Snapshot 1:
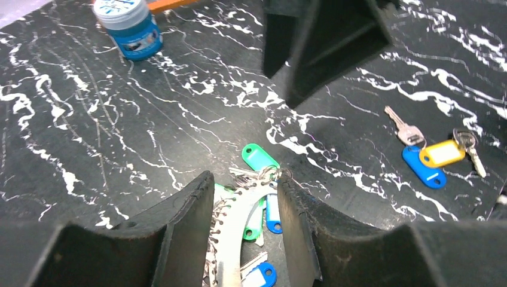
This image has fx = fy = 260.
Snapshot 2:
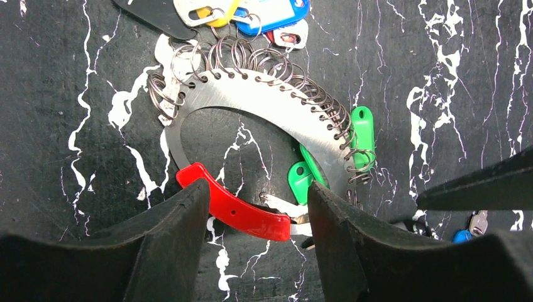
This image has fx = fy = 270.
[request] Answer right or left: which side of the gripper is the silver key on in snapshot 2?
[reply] right
